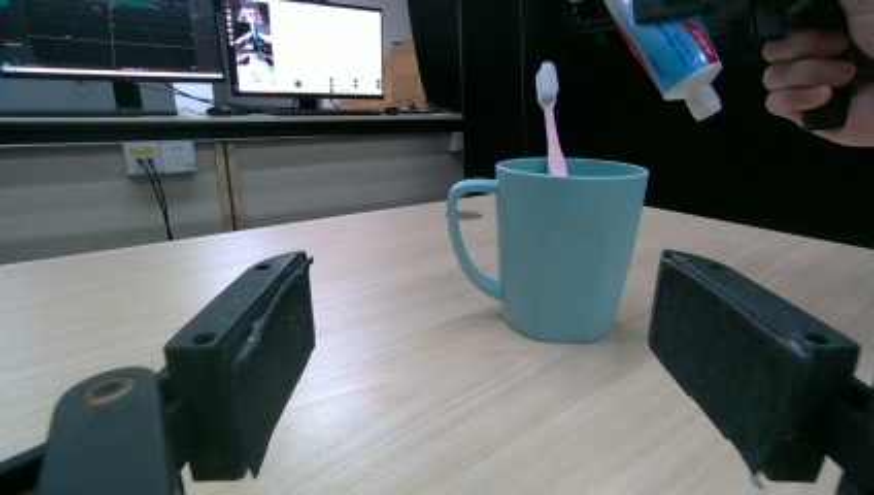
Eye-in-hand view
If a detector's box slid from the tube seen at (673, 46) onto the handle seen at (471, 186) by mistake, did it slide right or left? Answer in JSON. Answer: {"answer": "left"}
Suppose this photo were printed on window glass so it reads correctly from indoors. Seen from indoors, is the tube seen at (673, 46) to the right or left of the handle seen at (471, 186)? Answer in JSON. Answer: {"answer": "right"}
